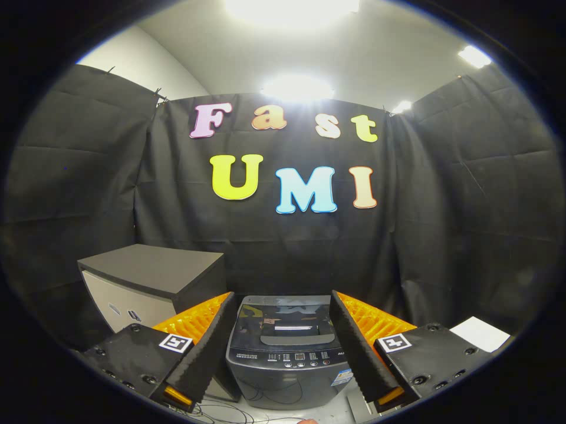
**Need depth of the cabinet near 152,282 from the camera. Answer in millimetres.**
Approx. 301 mm.

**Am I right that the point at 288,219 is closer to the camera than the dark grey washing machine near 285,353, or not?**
No.

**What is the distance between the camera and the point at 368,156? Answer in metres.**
Approx. 1.135 m.

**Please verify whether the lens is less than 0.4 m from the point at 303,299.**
No.

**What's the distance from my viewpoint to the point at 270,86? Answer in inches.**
Approx. 90.8 in.

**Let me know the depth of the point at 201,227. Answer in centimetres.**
Approx. 104.7 cm.

